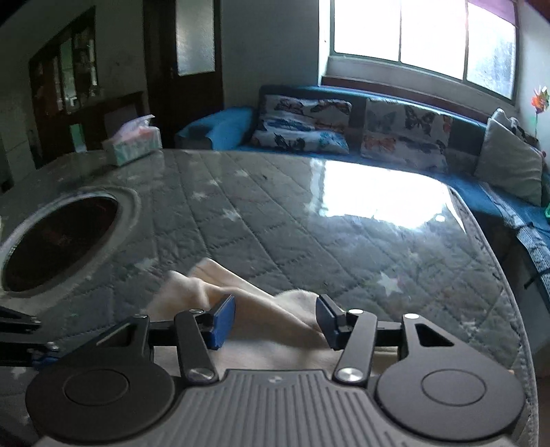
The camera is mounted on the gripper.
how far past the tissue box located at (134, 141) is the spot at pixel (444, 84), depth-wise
My estimate is 1.18m.
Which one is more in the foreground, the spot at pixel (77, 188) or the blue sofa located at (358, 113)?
It's the spot at pixel (77, 188).
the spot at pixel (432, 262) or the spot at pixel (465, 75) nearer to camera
Going with the spot at pixel (432, 262).
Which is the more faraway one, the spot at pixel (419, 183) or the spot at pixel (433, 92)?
That would be the spot at pixel (433, 92).
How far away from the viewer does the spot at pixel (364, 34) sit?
The spot at pixel (364, 34) sits about 1.75m away.
